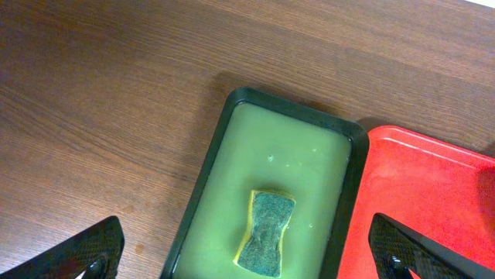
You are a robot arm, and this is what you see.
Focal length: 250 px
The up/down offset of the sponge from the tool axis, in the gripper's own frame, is 180 millimeters down.
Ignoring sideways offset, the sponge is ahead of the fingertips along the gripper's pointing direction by 133 millimeters.
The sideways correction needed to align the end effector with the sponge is 13 millimeters to the right.
